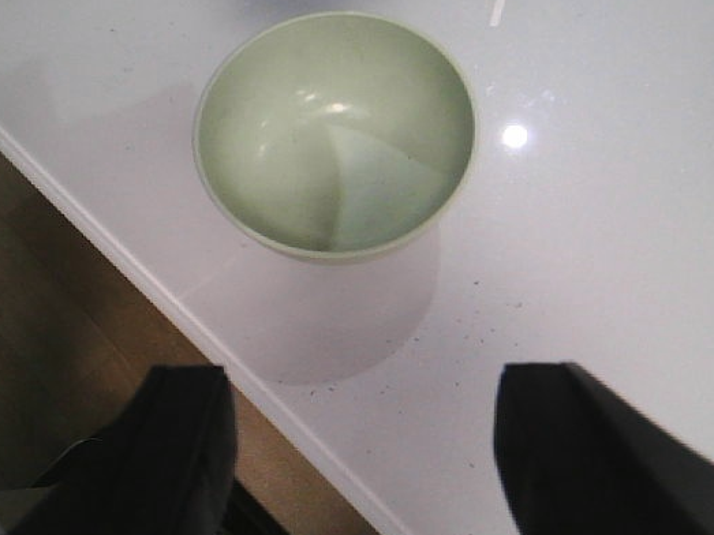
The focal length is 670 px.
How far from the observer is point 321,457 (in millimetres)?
322

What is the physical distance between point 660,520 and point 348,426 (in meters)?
0.256

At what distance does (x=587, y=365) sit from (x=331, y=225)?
144mm

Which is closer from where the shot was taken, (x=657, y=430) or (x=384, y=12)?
(x=657, y=430)

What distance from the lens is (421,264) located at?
0.352 metres

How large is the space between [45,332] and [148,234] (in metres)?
0.936

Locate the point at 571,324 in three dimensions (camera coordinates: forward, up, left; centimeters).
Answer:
(34.1, -2.8, -10.7)

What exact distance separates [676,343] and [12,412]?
109.8 centimetres

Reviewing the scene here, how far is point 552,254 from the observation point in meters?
0.354

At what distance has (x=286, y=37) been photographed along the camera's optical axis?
1.079ft

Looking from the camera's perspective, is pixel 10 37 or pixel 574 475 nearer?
pixel 574 475

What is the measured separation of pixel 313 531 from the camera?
1.065 m

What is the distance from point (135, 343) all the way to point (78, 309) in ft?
0.413

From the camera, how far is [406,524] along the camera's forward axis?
312 millimetres

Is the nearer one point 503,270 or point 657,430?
point 657,430

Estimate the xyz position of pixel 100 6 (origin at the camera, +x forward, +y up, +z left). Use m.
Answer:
(0.415, 0.164, 0.161)

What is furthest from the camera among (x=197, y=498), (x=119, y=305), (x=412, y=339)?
(x=119, y=305)

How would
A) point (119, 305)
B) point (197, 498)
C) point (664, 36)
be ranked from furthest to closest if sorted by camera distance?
point (119, 305)
point (664, 36)
point (197, 498)

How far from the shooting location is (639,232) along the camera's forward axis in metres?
0.357

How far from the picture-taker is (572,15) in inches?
16.03

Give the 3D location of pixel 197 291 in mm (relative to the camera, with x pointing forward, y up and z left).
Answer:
(351, -12, 83)

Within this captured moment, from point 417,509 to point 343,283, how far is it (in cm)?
11.3

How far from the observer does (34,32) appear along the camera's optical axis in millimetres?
409
